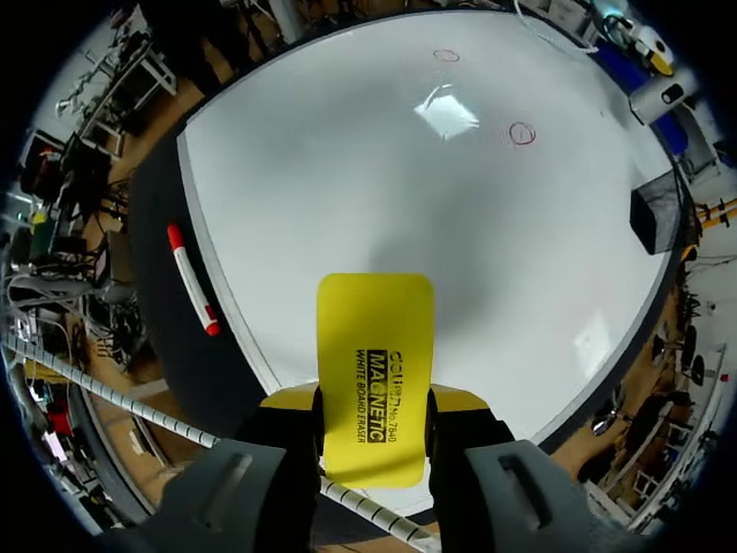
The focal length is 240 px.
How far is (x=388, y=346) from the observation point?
0.089 meters

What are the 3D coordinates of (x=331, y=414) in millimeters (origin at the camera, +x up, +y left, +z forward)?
(-53, 17, 85)

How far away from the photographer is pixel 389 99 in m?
0.201

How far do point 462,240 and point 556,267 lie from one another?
0.098m

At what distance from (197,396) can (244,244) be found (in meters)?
0.179

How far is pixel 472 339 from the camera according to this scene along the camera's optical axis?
0.582 ft

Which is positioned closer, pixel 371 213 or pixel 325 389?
pixel 325 389

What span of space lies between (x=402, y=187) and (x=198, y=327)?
24.0 centimetres

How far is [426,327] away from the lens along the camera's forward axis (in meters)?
0.091

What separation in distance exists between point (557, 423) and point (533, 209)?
217 millimetres

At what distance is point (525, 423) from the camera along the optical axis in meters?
0.167

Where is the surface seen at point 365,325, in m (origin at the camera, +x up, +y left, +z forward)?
(-0.016, 0.003, 0.089)

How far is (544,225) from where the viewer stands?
0.590ft

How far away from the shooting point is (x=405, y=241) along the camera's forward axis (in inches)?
7.37

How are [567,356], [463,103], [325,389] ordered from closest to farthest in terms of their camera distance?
[325,389], [567,356], [463,103]

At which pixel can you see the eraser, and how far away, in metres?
(374,347), 0.088 metres

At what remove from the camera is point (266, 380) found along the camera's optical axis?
18.6 centimetres

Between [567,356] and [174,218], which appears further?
[174,218]
